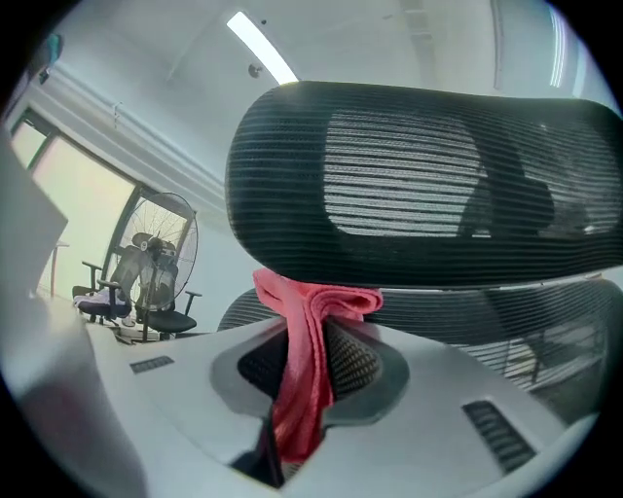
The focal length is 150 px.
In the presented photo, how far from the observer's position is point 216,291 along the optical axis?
1.93 m

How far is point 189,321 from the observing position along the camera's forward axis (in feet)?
3.71

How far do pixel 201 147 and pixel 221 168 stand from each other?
441 mm

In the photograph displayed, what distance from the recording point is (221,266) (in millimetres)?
2036

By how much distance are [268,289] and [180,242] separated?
242.2 centimetres

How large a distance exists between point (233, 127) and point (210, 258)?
2.22 meters

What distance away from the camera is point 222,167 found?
1.88 m

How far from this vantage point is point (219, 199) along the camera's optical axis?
195.1cm

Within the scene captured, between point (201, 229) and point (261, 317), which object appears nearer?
point (261, 317)

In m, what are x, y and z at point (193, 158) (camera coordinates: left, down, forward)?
(1.357, -0.971, 1.223)

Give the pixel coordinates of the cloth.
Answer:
[304,340]

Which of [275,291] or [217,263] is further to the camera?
[217,263]

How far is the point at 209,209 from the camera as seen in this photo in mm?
1921

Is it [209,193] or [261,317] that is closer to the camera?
[261,317]

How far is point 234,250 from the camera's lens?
7.310 ft

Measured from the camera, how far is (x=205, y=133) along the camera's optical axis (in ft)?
5.16

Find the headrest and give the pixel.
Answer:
(427, 185)

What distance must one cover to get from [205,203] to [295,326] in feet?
8.15

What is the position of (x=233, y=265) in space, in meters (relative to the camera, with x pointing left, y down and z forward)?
(1.306, 0.347, 2.185)
